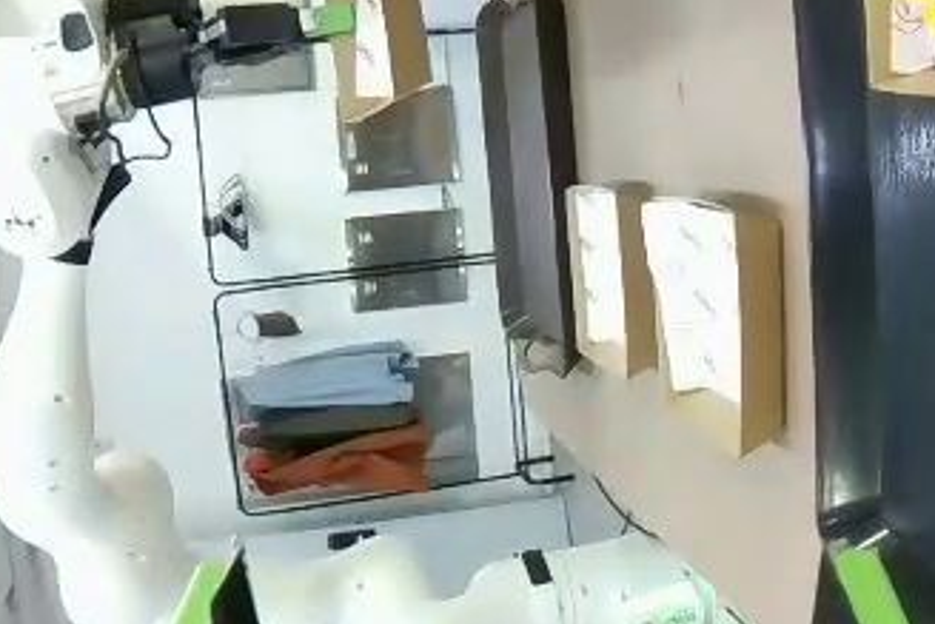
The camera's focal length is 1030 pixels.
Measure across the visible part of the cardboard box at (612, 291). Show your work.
Physical size ≈ 15.5 cm
Endpoints: (607, 187), (617, 375)
Apparent size = √((617 − 607)² + (375 − 187)²) = 188 px
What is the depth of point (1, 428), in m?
0.81
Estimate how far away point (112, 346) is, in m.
4.33
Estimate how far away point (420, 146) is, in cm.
463.9
